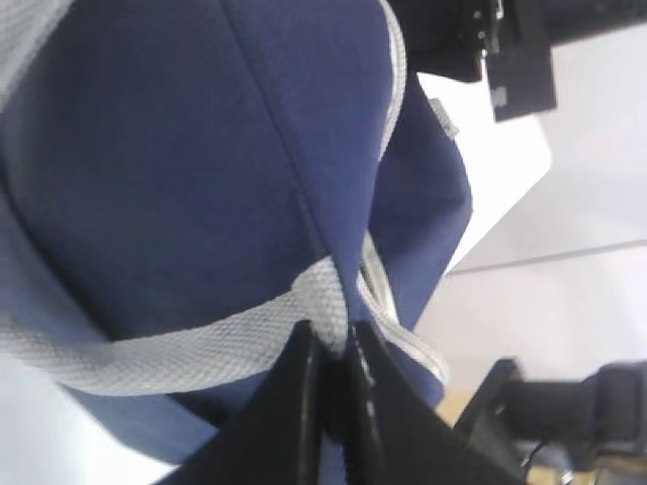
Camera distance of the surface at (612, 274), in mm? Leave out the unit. 983
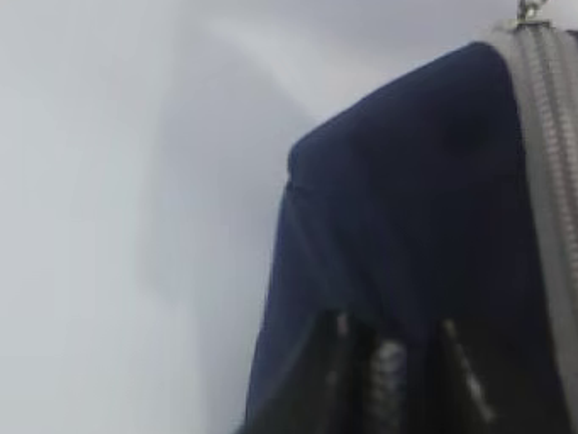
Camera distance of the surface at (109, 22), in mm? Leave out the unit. 323
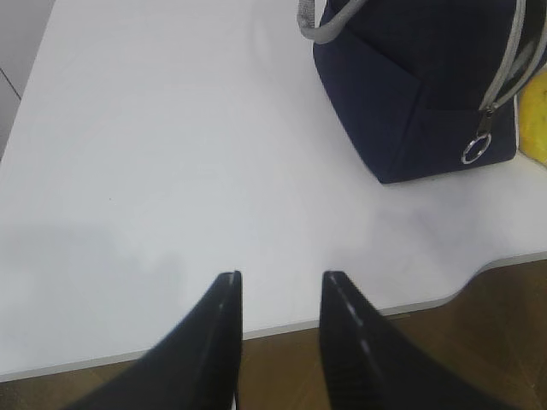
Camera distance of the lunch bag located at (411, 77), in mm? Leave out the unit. 322
